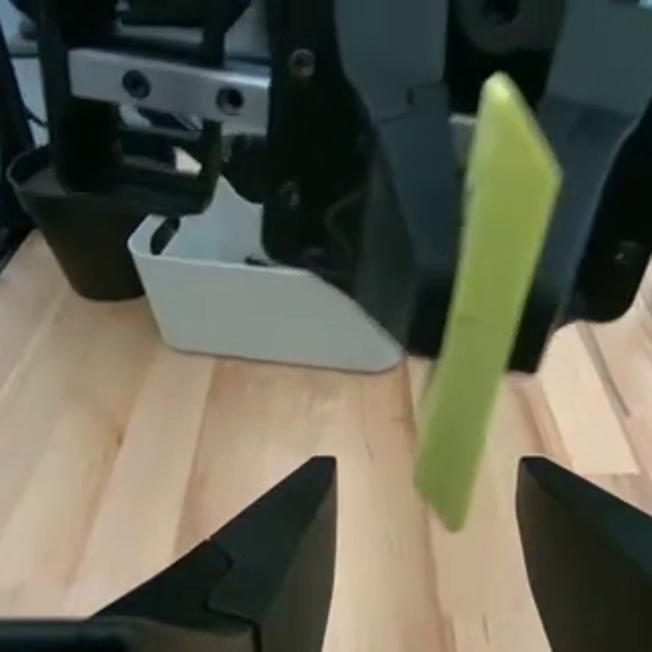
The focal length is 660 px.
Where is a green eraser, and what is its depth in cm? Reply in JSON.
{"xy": [513, 171], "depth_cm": 6.2}
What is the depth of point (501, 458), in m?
0.408
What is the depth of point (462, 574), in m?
0.343
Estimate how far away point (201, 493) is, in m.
0.379
